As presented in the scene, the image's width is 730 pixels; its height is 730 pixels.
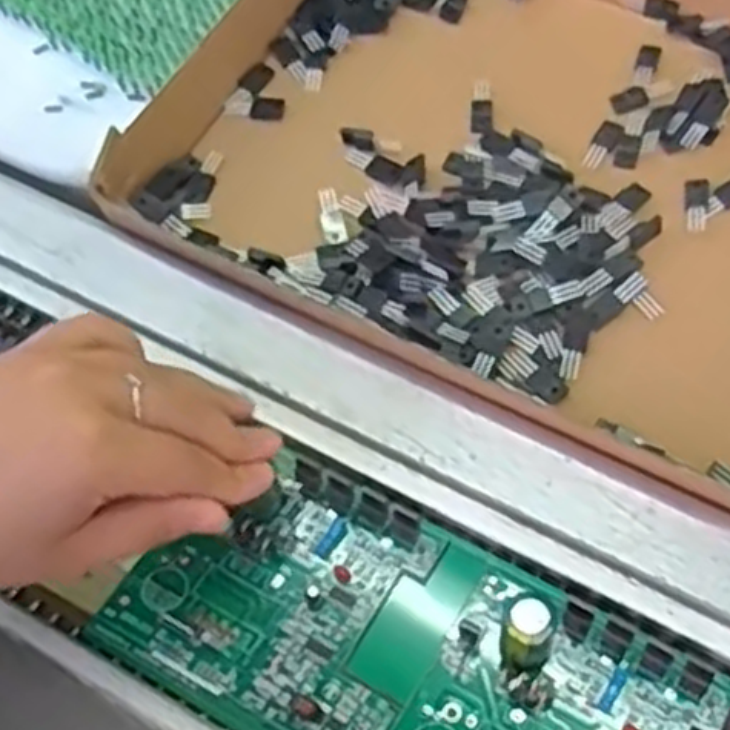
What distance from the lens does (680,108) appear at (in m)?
0.456

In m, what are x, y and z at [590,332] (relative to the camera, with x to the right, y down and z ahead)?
(0.090, -0.013, 0.412)

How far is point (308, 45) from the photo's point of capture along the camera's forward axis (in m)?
0.507

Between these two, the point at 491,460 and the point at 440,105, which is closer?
the point at 491,460

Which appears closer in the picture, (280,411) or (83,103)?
(280,411)

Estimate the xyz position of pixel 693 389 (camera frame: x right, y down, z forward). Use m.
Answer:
(0.127, 0.009, 0.397)

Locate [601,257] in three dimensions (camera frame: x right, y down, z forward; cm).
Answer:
(9.7, -4.4, 42.4)

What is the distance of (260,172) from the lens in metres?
0.477

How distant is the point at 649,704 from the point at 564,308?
157mm

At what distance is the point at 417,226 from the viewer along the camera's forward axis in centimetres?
44.4

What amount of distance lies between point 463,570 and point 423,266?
131 mm

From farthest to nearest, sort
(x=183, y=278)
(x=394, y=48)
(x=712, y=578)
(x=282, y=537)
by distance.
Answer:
(x=394, y=48) → (x=183, y=278) → (x=282, y=537) → (x=712, y=578)

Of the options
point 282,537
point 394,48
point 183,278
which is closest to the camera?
point 282,537

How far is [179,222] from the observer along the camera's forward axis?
0.465m

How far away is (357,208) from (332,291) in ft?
0.148

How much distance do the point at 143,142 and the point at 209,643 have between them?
226mm

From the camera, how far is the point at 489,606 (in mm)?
361

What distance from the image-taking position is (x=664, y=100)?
1.518 ft

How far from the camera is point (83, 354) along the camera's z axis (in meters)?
0.338

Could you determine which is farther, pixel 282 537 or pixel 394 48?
pixel 394 48

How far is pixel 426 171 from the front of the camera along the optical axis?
1.516ft

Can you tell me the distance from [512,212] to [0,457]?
230 millimetres

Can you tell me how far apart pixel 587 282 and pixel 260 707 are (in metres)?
0.206
